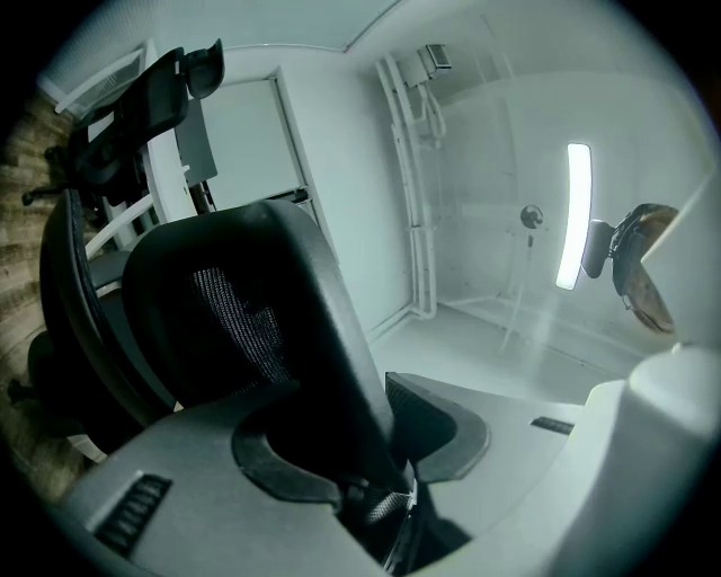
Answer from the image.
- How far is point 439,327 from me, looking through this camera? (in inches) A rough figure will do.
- about 96 inches
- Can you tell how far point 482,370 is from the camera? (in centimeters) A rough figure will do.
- about 170 centimeters
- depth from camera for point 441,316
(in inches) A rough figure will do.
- about 103 inches
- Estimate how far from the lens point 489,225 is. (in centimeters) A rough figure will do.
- about 179 centimeters
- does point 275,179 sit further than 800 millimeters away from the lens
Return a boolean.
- true
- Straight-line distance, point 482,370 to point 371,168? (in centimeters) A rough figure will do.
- about 267 centimeters
